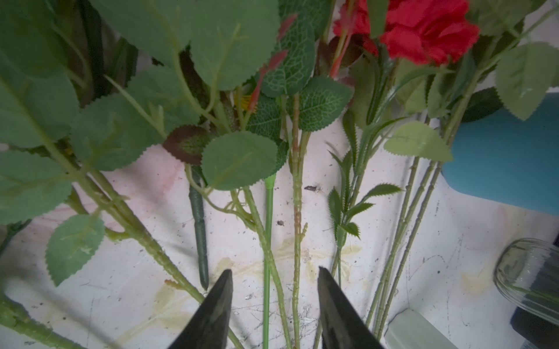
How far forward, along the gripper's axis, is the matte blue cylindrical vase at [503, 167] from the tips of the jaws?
8.4 centimetres
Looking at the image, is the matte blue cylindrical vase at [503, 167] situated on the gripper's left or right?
right
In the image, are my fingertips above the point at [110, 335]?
yes
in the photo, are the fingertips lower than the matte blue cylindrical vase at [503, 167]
yes
